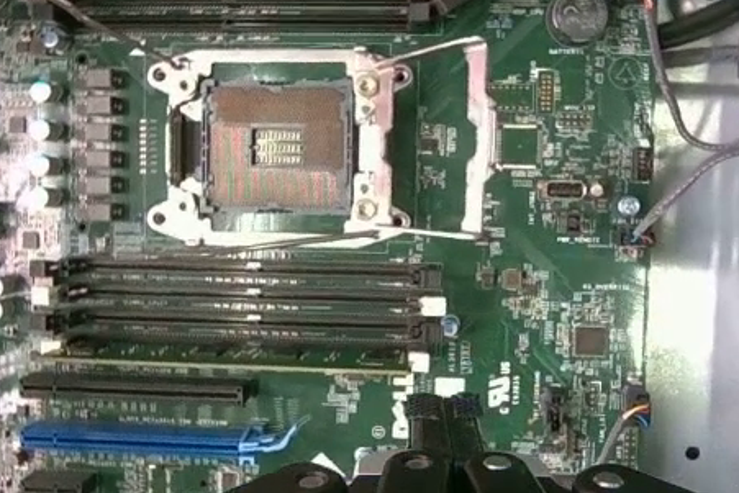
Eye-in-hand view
Which way should the camera turn, left or right, for the motherboard at pixel 541,230 to leave the frame before whatever is at the centre of the current view does? Return JSON. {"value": "left"}
If the robot grabbed at the view's centre and missed the motherboard at pixel 541,230, which way should the next attempt move, right or left? Return JSON. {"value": "right"}
